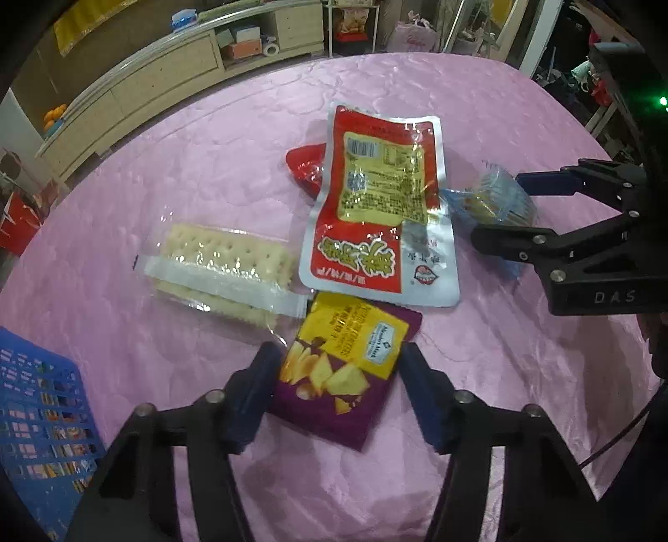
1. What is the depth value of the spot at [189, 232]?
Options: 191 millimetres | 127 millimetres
127 millimetres
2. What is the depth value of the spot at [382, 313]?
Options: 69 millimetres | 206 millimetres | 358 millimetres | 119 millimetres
119 millimetres
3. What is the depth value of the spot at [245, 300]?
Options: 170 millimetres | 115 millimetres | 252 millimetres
115 millimetres
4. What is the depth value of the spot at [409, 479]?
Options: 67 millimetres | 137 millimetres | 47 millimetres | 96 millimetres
96 millimetres
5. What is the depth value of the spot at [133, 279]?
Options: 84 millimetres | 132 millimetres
132 millimetres
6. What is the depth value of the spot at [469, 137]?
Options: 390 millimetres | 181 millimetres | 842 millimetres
181 millimetres
